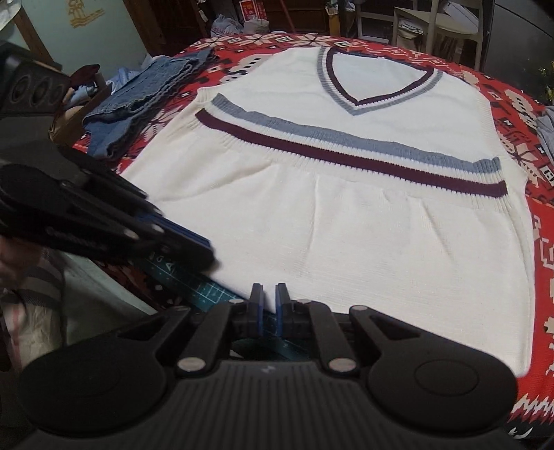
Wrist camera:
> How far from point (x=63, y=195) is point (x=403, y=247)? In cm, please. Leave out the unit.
21.5
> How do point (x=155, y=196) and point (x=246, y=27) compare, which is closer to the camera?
point (x=155, y=196)
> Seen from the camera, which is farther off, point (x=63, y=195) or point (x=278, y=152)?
point (x=278, y=152)
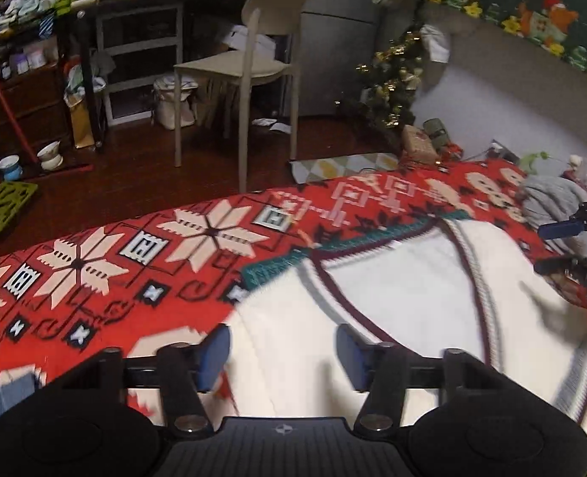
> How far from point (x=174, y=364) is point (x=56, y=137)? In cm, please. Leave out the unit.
164.3
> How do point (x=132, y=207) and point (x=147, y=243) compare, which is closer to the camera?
point (x=147, y=243)
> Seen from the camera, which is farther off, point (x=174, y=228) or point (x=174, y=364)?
point (x=174, y=228)
